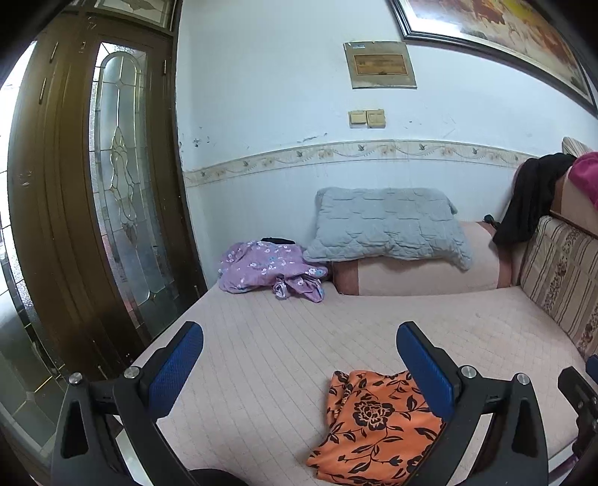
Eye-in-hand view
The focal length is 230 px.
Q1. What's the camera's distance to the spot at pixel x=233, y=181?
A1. 1199 mm.

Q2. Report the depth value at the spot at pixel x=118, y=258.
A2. 788 mm.

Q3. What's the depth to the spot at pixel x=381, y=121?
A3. 897 mm.

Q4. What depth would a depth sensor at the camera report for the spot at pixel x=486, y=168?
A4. 800 mm.

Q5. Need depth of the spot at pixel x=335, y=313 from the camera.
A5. 742 mm.

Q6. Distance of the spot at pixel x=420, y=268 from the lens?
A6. 773 mm.

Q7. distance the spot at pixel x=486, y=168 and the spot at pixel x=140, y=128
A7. 1761 mm.

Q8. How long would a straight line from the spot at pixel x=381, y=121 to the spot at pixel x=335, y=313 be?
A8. 880 mm.

